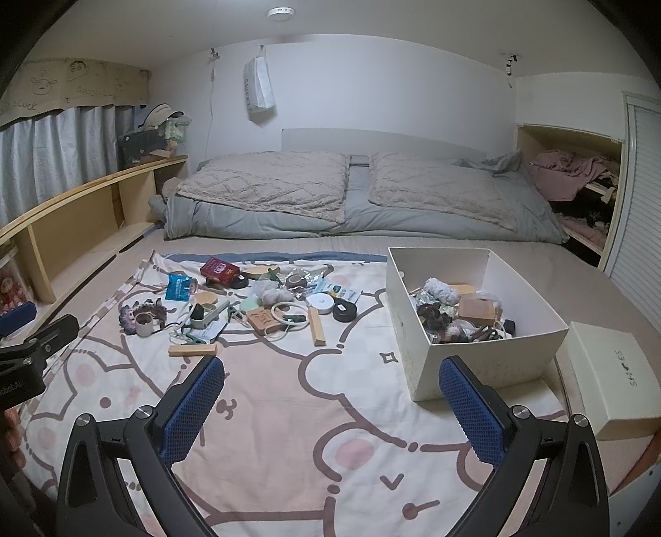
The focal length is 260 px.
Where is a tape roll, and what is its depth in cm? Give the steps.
Pixel: (320, 300)
Edge pixels: (310, 295), (332, 310)
Size in pixels = sqrt((332 - 310)**2 + (310 - 295)**2) = 27 px
True size ~ 5.8 cm
Depth = focal length * true size / size in pixels = 260 * 5.8 / 27 = 55.9 cm
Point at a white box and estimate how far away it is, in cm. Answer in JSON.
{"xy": [503, 362], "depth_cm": 29.1}
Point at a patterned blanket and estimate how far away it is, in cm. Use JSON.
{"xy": [313, 440], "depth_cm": 27.7}
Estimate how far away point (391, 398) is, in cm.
33.6
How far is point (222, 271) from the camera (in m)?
0.583
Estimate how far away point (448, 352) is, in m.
0.280
